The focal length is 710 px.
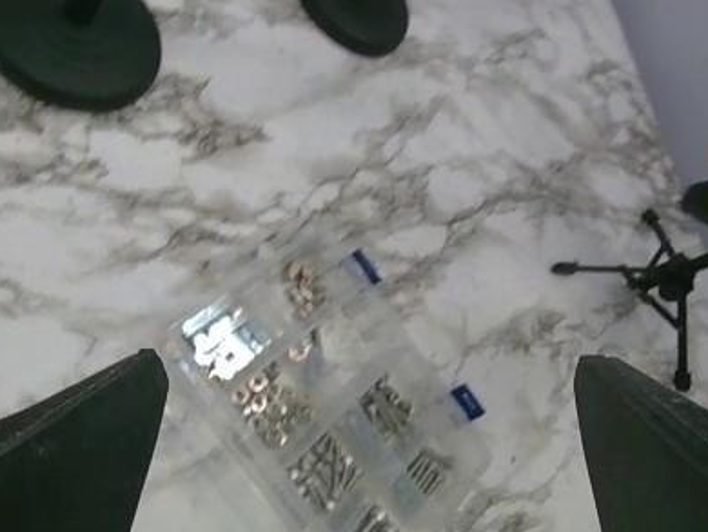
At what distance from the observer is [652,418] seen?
0.10 metres

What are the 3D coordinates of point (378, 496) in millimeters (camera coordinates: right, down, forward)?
(16, 148, 452)

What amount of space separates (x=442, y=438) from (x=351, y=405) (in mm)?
73

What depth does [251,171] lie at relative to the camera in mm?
496

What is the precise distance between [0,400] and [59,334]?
0.04 m

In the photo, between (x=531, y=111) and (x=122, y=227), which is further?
(x=531, y=111)

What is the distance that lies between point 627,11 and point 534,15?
220 millimetres

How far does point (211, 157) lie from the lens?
482mm

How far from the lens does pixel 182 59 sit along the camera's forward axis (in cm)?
49.6

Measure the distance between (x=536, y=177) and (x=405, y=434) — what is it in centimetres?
31.5

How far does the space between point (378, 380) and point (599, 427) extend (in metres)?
0.36

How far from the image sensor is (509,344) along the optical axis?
22.80 inches

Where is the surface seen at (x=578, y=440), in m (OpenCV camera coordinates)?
(0.191, 0.148, 0.588)

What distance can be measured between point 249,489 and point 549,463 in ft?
0.86

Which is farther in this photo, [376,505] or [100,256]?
[376,505]

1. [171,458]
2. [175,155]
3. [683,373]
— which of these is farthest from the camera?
[683,373]

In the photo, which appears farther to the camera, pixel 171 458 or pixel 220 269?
pixel 220 269

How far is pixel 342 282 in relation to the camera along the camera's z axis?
50.2 centimetres

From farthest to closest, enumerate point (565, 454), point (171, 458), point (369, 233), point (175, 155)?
point (565, 454) > point (369, 233) > point (175, 155) > point (171, 458)

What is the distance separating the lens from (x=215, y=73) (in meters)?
0.51

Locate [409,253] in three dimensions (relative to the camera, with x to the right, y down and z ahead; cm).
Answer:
(4.4, -1.0, 55.2)

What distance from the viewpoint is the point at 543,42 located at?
76.6 centimetres

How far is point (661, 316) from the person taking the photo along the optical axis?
0.68 metres
